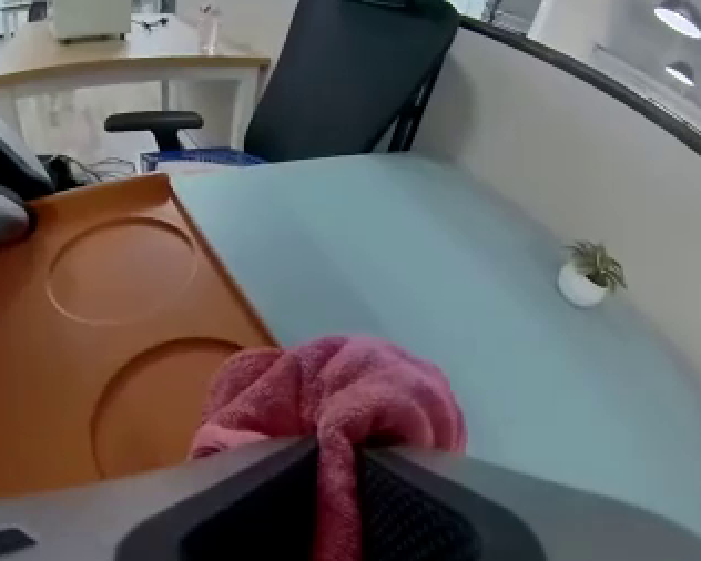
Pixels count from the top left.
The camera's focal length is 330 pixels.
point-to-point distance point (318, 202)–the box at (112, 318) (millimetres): 281
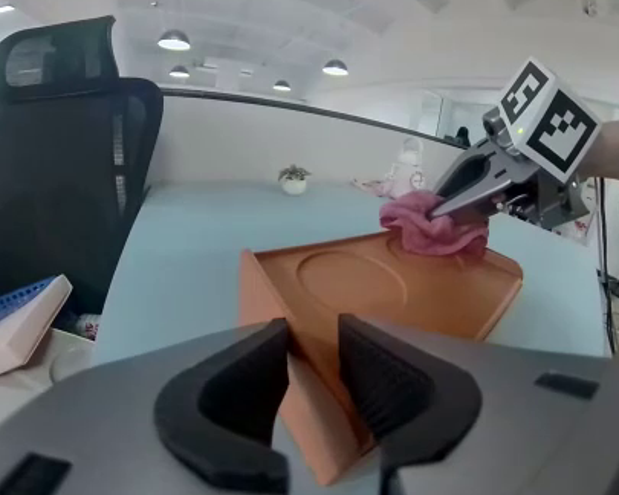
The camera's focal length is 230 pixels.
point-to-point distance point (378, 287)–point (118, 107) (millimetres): 543
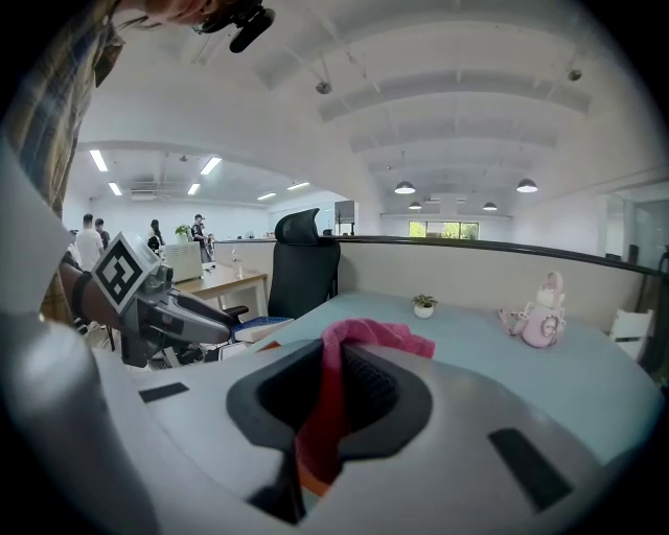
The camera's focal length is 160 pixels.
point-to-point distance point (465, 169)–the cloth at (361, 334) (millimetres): 5544
